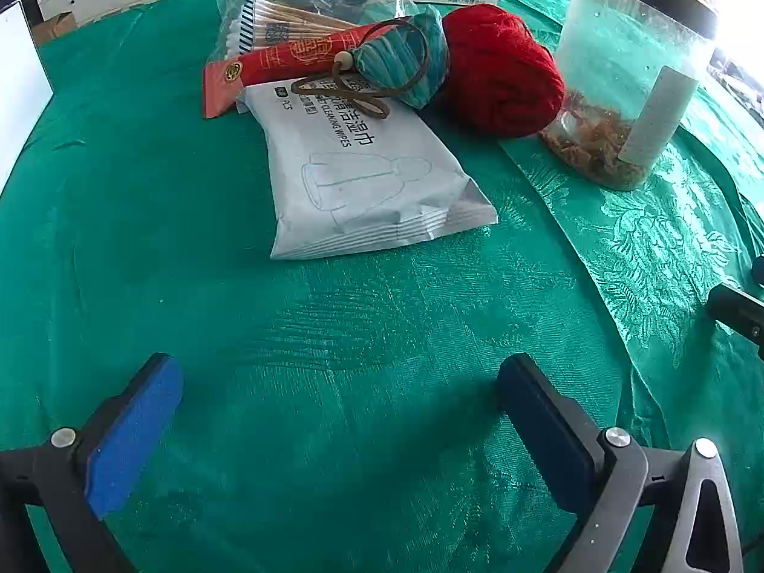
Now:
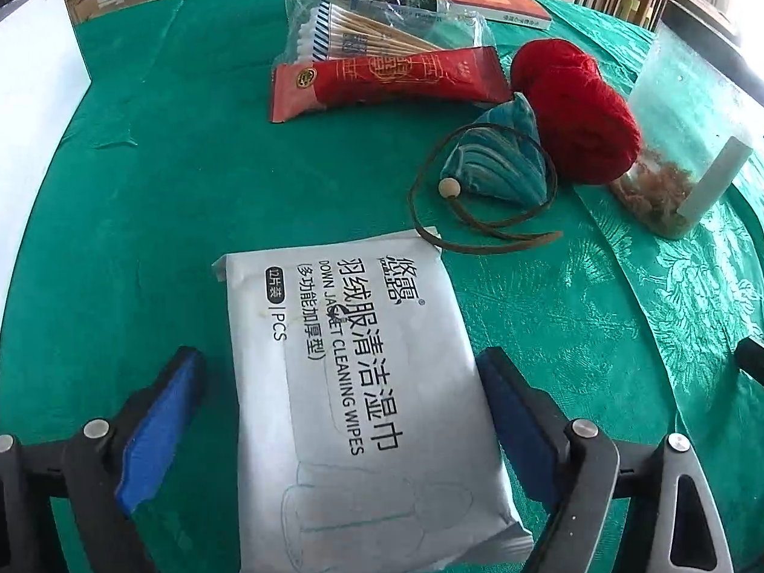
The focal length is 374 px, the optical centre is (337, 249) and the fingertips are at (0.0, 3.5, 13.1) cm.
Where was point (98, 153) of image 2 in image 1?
[52, 154]
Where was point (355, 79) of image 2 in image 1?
[278, 65]
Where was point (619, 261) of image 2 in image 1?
[551, 210]
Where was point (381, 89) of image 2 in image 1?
[304, 71]
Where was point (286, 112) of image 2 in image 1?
[218, 107]
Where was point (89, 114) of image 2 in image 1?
[49, 121]
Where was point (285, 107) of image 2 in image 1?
[217, 102]
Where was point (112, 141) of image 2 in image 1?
[64, 142]
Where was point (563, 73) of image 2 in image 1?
[479, 30]
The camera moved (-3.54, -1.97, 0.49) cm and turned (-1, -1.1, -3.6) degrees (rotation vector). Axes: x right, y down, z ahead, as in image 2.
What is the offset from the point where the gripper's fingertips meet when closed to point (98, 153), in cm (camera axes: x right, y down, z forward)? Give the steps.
In image 1: (52, 154)
Lens distortion: too large to triangulate
Estimated depth ≈ 18.5 cm
Right of the camera ≈ -14.4 cm
Down from the camera ≈ -5.8 cm
Offset = (right, down, depth) - fingertips = (-14.4, -5.8, 18.5) - (0.0, 3.5, 13.1) = (-14.4, -9.3, 5.4) cm
Between the fingers? no
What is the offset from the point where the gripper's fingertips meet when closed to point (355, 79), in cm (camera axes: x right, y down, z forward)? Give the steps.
In image 1: (278, 65)
Lens distortion: too large to triangulate
Estimated depth ≈ 18.0 cm
Right of the camera ≈ 0.9 cm
Down from the camera ≈ -8.8 cm
Offset = (right, down, depth) - fingertips = (0.9, -8.8, 18.0) - (0.0, 3.5, 13.1) = (0.9, -12.3, 4.9) cm
Between the fingers? no
